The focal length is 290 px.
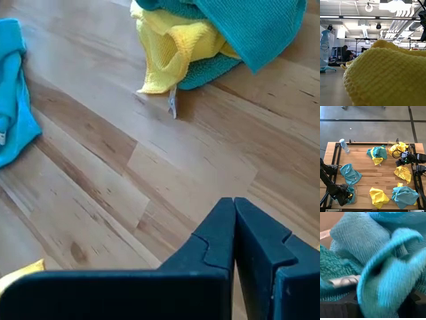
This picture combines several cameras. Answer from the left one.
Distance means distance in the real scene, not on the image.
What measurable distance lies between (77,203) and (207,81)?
21.9 centimetres

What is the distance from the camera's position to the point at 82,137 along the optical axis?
15.14 inches

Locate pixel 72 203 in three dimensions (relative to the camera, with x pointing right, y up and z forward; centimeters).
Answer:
(-10.6, -5.3, 38.0)

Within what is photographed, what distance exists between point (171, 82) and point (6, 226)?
0.342 metres

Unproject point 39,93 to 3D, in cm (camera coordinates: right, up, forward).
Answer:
(-17.4, 9.7, 45.7)

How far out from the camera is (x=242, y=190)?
24.7 centimetres

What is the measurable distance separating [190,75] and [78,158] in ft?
0.617

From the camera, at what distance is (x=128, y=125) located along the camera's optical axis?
1.117 feet

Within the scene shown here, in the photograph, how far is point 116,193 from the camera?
13.26 inches

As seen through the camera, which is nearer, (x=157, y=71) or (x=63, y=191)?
(x=157, y=71)

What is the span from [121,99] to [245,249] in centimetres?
29.9

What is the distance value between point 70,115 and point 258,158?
0.874 ft

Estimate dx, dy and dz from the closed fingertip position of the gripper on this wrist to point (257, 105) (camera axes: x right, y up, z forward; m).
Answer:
(0.058, 0.067, 0.143)

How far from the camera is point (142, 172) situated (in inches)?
12.54

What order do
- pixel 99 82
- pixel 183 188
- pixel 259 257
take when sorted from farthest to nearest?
pixel 99 82
pixel 183 188
pixel 259 257

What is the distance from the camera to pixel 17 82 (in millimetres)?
477

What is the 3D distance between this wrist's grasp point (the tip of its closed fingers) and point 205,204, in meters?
0.163

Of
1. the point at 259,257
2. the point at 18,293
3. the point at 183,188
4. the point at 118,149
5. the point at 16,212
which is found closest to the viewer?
the point at 18,293

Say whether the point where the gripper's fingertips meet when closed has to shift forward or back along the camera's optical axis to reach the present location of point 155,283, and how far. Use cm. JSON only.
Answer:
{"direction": "back", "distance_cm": 7.1}

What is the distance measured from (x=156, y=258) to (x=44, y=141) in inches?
9.58

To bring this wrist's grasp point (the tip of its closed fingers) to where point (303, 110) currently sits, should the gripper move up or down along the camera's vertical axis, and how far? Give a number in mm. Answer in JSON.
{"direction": "up", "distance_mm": 60}

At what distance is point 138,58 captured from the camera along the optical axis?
346 millimetres

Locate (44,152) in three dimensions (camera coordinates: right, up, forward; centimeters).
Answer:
(-15.6, 1.0, 42.8)

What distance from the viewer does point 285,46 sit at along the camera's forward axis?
0.732 ft

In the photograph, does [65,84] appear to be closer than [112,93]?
No

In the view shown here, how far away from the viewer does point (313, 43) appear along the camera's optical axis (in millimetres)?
225

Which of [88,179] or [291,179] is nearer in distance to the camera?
[291,179]
